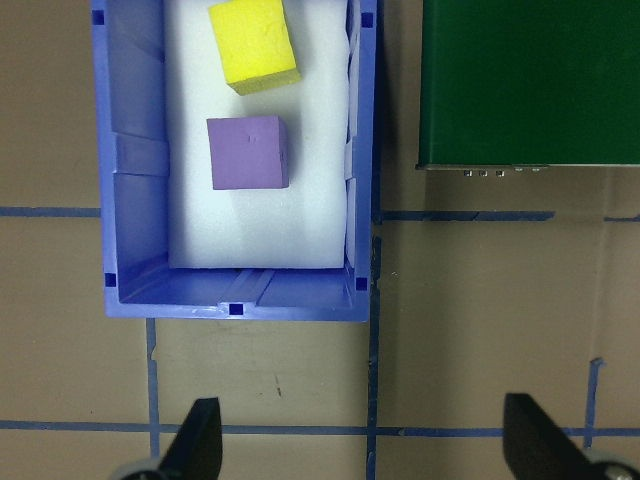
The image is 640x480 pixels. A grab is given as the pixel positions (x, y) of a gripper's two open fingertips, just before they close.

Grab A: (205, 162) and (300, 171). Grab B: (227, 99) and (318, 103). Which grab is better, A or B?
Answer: A

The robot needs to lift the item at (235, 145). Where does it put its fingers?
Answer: [[206, 158], [296, 154]]

